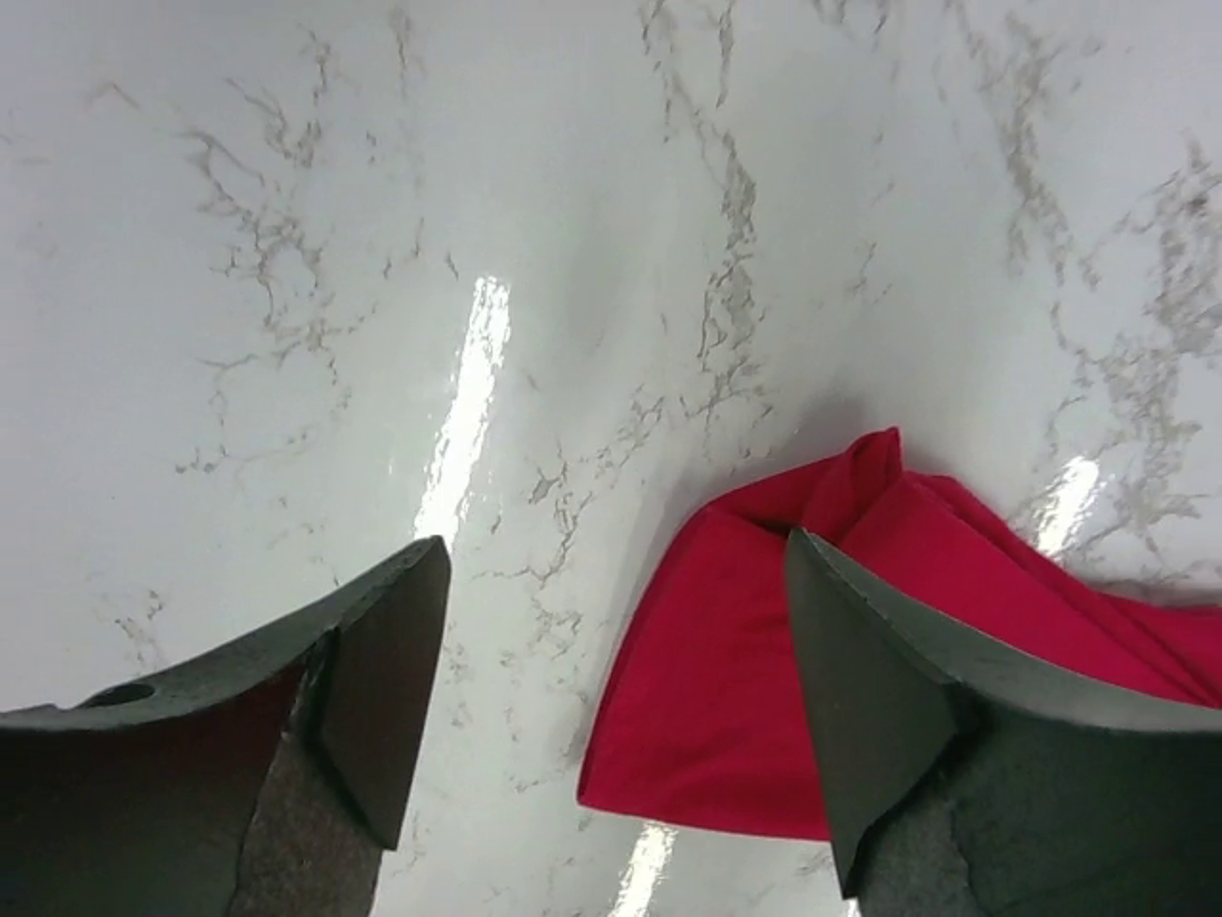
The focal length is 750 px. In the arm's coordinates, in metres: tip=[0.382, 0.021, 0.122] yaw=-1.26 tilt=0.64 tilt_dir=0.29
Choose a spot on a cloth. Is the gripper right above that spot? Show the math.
Cloth: pixel (697, 740)
Where the gripper would land: (612, 434)
Gap right in the picture ≈ 0.032 m
Gap up in the picture ≈ -0.123 m
Picture right, in the arm's axes = (cos(yaw), sin(yaw)) = (cos(-1.26), sin(-1.26)) = (0.306, -0.952)
Picture up, in the arm's axes = (-sin(yaw), cos(yaw)) = (0.952, 0.306)
Move = gap right × picture right + gap up × picture up = 0.032 × (0.306, -0.952) + (-0.123) × (0.952, 0.306) = (-0.107, -0.068) m
New position = tip + move = (0.382, 0.021) + (-0.107, -0.068) = (0.275, -0.047) m
Distance to move = √((-0.107)² + (-0.068)²) = 0.127 m
Lined up (within 0.02 m)? 0.127 ≥ 0.02, so no
